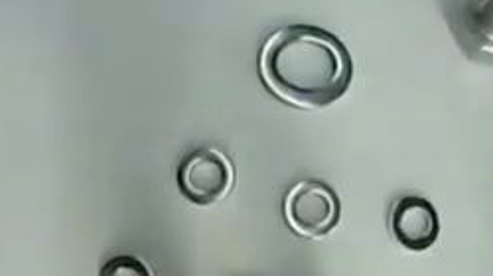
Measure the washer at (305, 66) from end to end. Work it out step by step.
Real size ≈ 3.6 cm
Edges: (259, 66), (352, 66)
Size in the image = 352 - 259 = 93 px
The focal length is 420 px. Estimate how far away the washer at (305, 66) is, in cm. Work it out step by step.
Distance from the camera = focal length × real size / size in the image = 420 × 3.6 / 93 = 16.3 cm
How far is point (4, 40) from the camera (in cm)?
16.5
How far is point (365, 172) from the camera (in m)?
0.143
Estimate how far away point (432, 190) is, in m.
0.141
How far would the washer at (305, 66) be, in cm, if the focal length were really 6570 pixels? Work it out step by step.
Distance from the camera = focal length × real size / size in the image = 6570 × 3.6 / 93 = 254.3 cm
